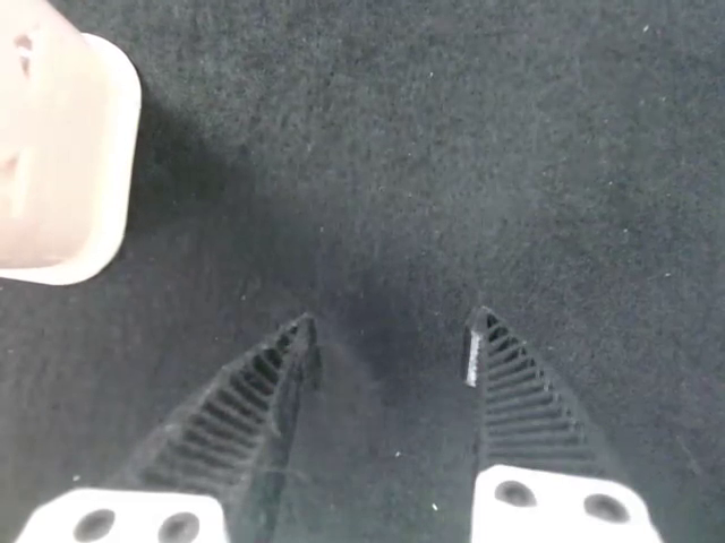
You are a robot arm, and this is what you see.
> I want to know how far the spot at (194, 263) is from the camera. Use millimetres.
approx. 161 mm
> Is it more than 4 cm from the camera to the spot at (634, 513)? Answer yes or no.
yes
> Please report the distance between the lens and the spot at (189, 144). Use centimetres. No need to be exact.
approx. 16 cm
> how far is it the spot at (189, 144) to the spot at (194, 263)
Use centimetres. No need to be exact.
approx. 4 cm
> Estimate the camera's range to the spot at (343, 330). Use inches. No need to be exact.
approx. 6 in
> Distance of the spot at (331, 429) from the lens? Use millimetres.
approx. 161 mm
